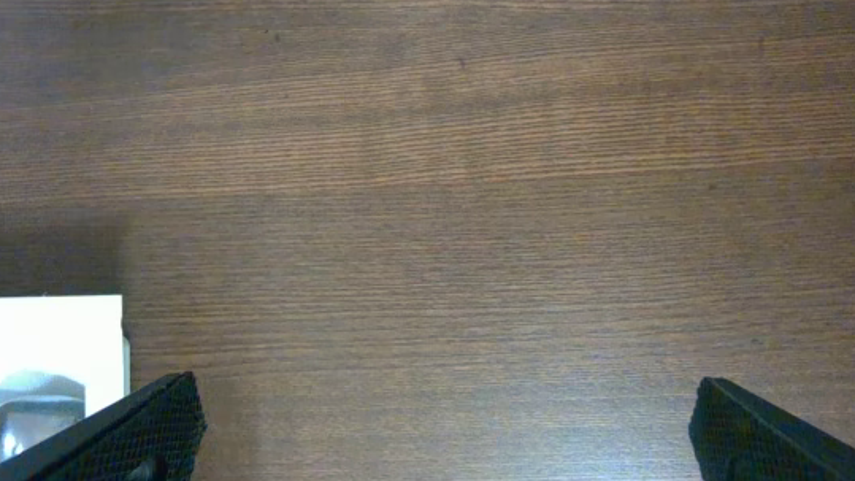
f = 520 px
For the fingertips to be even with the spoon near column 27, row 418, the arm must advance 136 mm.
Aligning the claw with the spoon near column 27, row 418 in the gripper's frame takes 230 mm to the left and 150 mm down.
